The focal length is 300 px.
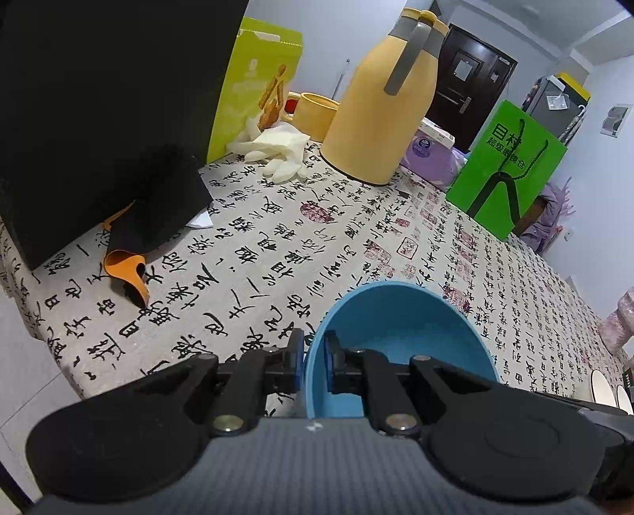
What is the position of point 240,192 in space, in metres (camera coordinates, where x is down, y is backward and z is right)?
(-0.087, -0.350, -0.092)

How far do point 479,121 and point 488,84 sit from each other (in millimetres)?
675

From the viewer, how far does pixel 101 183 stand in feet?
0.697

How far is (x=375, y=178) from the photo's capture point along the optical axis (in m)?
0.496

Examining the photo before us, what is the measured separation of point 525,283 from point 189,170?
0.620m

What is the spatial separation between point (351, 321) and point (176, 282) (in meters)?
0.149

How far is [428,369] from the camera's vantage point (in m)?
0.089

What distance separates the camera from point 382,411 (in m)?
0.064

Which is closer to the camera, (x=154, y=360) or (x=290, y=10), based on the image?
(x=154, y=360)

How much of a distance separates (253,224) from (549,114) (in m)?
3.321

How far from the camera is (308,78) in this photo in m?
2.605

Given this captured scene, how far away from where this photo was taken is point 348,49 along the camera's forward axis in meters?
2.289

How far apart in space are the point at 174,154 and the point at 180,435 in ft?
0.997

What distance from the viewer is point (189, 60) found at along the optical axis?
0.217 m

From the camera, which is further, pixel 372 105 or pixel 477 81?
pixel 477 81

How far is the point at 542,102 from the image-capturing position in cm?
199.2

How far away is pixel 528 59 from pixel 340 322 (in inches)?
207.38

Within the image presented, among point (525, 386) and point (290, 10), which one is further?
point (290, 10)

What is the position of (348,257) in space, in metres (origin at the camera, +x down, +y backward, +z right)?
(-0.008, -0.339, 0.038)

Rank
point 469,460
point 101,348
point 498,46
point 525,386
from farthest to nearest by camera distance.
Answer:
point 498,46, point 525,386, point 101,348, point 469,460

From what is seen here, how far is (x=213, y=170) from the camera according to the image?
363 millimetres

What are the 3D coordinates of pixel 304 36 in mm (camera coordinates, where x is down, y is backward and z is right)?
(-2307, -2361, -111)

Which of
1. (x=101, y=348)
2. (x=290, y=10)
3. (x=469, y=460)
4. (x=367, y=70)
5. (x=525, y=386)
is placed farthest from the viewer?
(x=290, y=10)
